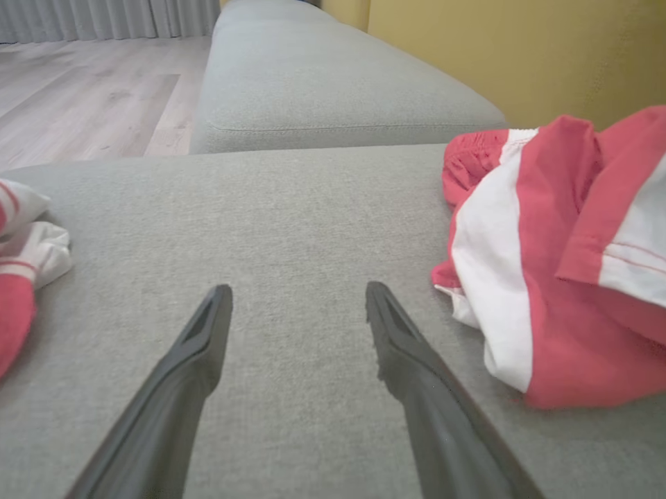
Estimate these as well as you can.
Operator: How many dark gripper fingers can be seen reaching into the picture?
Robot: There are two dark gripper fingers.
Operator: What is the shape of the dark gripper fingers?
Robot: They are long and narrow, with rounded tips.
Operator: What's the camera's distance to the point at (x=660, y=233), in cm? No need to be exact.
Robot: About 13 centimetres
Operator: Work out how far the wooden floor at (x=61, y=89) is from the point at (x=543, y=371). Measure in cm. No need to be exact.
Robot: About 236 centimetres
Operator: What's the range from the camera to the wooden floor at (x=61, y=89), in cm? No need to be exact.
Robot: About 167 centimetres
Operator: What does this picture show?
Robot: Two dark gripper fingers reach over a grey upholstered surface with crumpled red and white fabric on either side, with a yellow surface and a pale wood floor behind.
